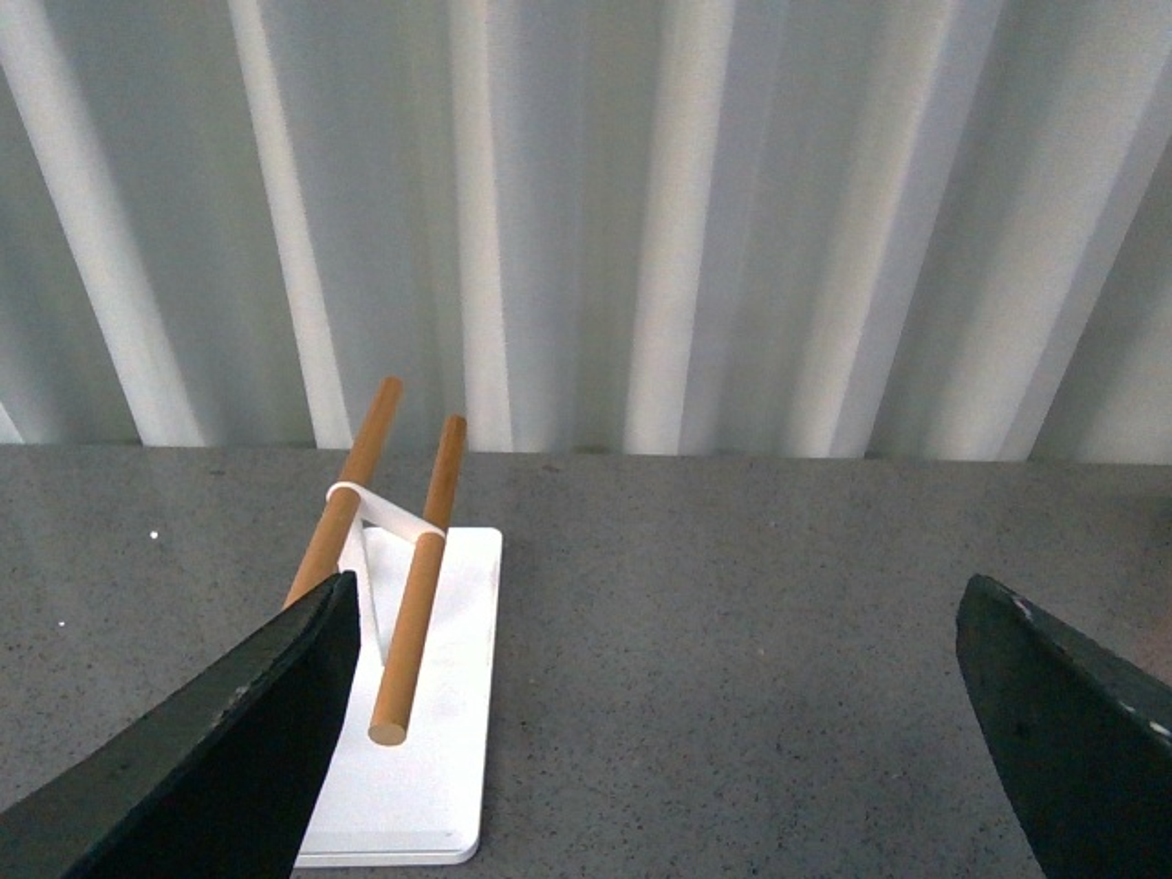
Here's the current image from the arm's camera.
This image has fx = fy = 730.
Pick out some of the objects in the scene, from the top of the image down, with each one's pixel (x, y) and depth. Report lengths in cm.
brown wooden rod: [321, 555], 32.5 cm
brown wooden rod: [389, 724], 27.7 cm
white rectangular board: [414, 803], 37.2 cm

